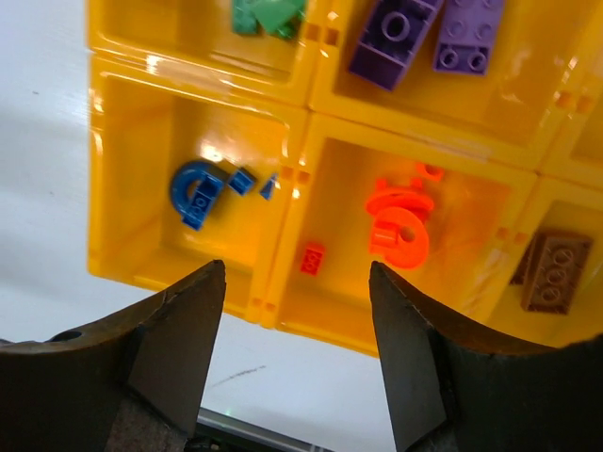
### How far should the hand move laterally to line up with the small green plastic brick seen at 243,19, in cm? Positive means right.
-3.8

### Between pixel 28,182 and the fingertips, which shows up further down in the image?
The fingertips

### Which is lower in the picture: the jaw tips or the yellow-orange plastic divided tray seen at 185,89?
The jaw tips

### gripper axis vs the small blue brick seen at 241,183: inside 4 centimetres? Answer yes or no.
No

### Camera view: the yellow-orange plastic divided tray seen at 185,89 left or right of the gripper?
left

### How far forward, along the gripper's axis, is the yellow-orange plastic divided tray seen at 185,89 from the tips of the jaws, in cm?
9.4

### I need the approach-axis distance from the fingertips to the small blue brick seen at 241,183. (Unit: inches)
4.8

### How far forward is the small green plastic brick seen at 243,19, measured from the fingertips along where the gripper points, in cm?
16.7

